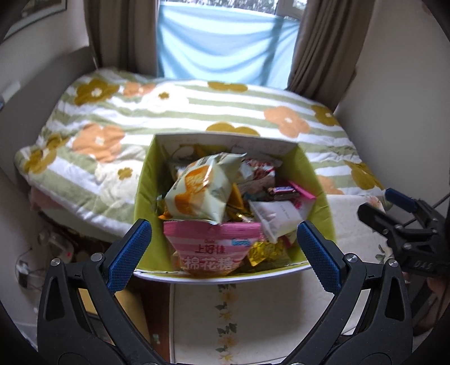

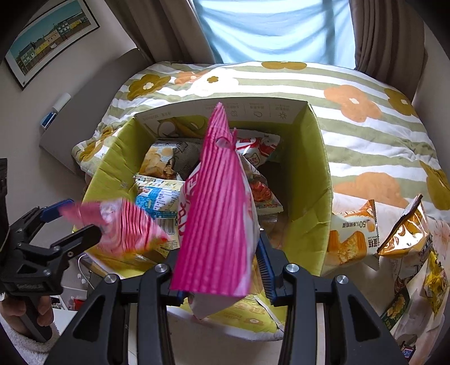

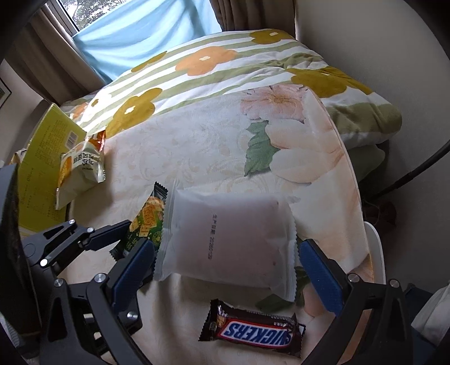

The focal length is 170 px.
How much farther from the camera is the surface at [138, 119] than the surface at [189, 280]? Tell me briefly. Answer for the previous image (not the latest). Around 0.202 m deeper.
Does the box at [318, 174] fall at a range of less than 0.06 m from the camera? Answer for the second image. No.
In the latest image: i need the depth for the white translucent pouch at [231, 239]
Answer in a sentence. It's roughly 0.101 m from the lens.
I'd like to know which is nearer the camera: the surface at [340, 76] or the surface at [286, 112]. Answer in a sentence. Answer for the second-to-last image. The surface at [286, 112] is nearer the lens.
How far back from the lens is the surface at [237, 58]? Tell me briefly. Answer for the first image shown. About 1.097 m from the camera.
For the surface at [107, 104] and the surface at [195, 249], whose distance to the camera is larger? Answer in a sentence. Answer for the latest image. The surface at [107, 104] is the farther one.
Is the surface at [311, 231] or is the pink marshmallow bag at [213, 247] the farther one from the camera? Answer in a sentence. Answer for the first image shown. The pink marshmallow bag at [213, 247] is further away.
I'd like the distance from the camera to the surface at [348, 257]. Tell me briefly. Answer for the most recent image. Estimated at 0.099 m.
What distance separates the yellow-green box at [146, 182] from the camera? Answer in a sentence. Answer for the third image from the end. Its depth is about 0.255 m.
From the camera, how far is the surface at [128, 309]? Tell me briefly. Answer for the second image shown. Roughly 0.061 m from the viewpoint.
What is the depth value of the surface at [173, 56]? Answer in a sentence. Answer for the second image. I'd estimate 0.990 m.
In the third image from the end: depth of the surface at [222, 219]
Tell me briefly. Depth: 0.166 m.
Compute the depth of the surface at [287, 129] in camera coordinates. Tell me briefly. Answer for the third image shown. Looks like 0.155 m.
